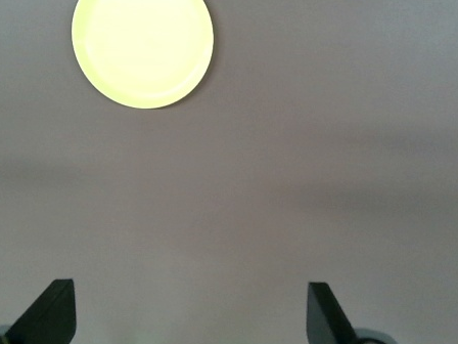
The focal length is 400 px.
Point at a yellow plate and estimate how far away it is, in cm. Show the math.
Location: (142, 38)
Edges: (72, 35), (213, 35)
Span in the image = 213 - 72 = 141 px
Physical span ≈ 18.6 cm
Distance = focal length × physical span / span in the image = 400 × 18.6 / 141 = 52.8 cm
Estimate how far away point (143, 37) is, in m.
0.527
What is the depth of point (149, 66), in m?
0.537
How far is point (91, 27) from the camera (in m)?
0.522
